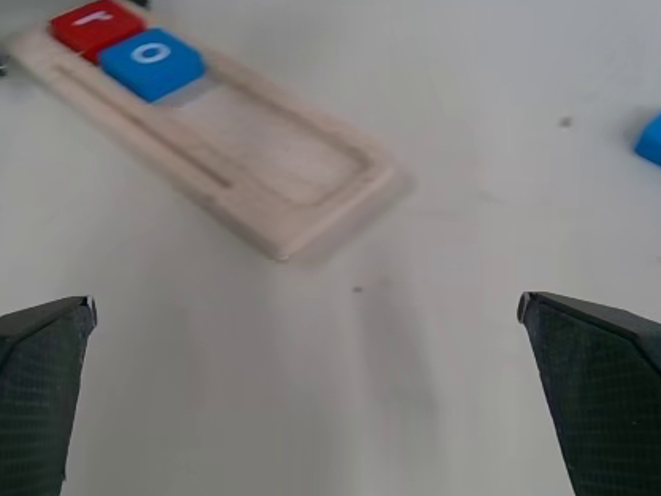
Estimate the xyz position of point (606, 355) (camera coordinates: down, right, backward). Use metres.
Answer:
(0.014, 0.035, -0.081)

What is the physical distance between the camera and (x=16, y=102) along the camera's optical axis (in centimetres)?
24.8

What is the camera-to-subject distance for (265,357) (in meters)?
0.175

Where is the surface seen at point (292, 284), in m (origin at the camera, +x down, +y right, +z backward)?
(0.011, -0.012, -0.193)

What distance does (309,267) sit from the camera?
0.198 m

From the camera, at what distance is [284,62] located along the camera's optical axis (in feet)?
0.891

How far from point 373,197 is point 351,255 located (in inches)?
1.12

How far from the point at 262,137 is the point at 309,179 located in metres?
0.030

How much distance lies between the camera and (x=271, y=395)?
166 mm

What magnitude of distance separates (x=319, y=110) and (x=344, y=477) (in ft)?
0.487

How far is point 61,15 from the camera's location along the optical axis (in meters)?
0.275

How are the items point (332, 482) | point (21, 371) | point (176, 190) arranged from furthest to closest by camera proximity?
1. point (176, 190)
2. point (332, 482)
3. point (21, 371)

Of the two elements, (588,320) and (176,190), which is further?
(176,190)

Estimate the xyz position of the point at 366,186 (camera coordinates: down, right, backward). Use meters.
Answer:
(-0.021, 0.012, -0.220)

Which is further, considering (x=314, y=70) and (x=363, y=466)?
(x=314, y=70)

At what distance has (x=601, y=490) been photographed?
82 millimetres

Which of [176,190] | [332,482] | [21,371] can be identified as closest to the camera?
[21,371]

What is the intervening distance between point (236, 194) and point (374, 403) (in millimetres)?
88

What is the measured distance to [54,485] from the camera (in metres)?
0.081

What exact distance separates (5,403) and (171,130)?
18.1 cm

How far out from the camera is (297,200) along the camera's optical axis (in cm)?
21.4

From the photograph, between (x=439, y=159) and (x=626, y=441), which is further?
(x=439, y=159)

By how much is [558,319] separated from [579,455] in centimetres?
2.0
